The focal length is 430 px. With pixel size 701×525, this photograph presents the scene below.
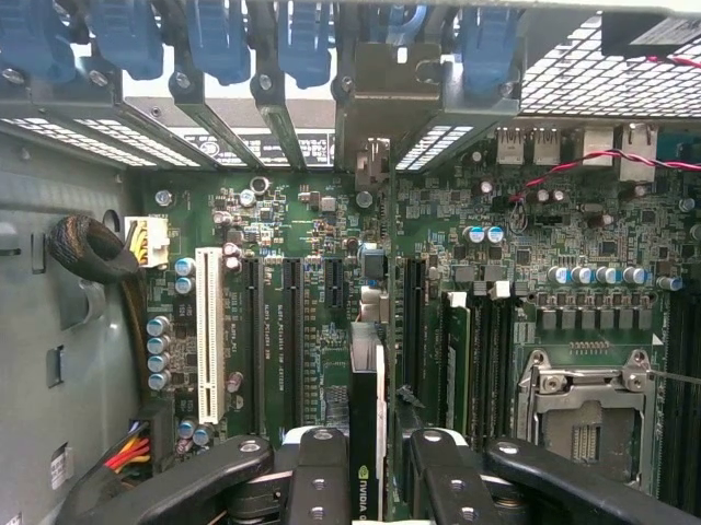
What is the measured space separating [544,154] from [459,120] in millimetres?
110

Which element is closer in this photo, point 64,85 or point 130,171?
point 64,85

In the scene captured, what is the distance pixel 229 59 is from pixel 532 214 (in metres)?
0.174

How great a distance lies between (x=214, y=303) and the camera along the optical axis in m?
0.209

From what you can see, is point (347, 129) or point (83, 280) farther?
point (83, 280)

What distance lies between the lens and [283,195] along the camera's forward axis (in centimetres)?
21.7

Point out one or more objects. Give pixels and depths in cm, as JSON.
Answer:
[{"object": "motherboard", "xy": [296, 219], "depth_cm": 21.8}, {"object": "processor socket", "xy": [579, 410], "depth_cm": 22.8}, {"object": "gpu", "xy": [368, 431], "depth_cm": 12.0}]

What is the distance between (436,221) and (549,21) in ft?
0.405

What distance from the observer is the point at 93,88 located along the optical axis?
0.106m

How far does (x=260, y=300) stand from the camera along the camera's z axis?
0.716 ft

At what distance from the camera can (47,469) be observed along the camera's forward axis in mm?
155

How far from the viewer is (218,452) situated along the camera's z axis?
3.85 inches

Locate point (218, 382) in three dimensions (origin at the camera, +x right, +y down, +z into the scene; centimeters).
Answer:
(-6.5, 5.7, 21.2)

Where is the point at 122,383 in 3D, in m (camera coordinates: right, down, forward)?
(-0.110, 0.056, 0.207)

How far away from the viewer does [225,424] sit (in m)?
0.222

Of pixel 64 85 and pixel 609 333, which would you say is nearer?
pixel 64 85

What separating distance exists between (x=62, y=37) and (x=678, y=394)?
30.4 centimetres

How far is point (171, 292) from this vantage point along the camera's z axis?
8.52 inches
